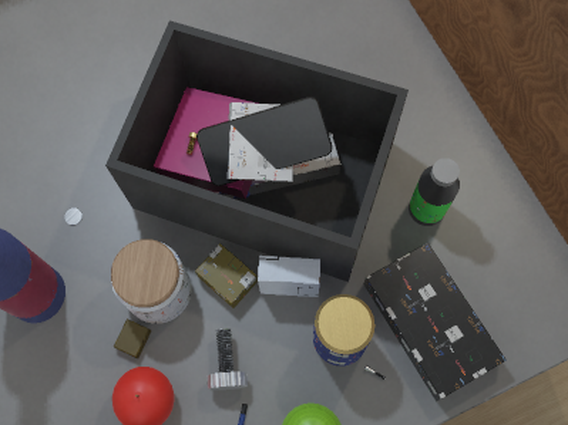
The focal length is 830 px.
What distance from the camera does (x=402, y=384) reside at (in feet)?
3.400

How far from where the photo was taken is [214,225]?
1.033 metres

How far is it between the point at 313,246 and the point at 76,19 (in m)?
0.521

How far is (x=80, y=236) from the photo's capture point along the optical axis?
3.589 ft

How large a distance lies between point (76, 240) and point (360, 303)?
39.6 cm

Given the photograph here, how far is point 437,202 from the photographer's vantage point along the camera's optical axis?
3.260ft

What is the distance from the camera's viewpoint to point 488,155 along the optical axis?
3.668 ft

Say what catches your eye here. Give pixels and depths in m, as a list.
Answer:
- can [342, 329]: 0.934 m
- bolt [225, 366]: 1.013 m

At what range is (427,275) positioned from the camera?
3.387 feet

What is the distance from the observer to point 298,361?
1.045 meters

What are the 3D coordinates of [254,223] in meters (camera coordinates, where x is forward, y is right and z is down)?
(0.958, -0.035, 0.013)

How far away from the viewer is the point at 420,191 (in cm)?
100.1

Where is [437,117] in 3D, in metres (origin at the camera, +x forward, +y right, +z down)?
(1.135, 0.208, -0.130)
